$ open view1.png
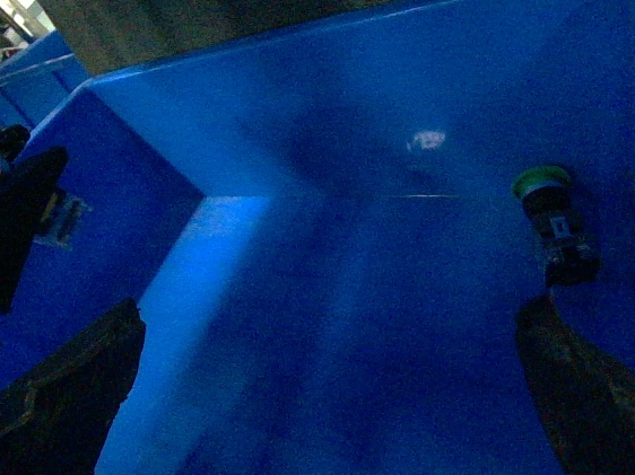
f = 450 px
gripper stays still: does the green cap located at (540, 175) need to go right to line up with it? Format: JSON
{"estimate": false}
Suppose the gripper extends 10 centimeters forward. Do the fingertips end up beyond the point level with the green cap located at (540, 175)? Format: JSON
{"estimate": false}
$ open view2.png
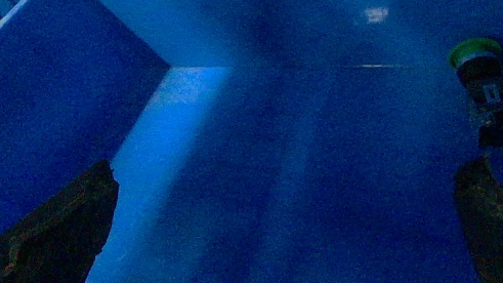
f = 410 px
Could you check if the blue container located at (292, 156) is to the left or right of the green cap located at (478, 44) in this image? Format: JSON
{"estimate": "left"}
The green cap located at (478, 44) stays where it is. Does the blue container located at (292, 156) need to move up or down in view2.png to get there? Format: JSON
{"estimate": "up"}
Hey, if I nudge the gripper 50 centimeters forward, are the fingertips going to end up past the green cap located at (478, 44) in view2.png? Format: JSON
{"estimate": true}
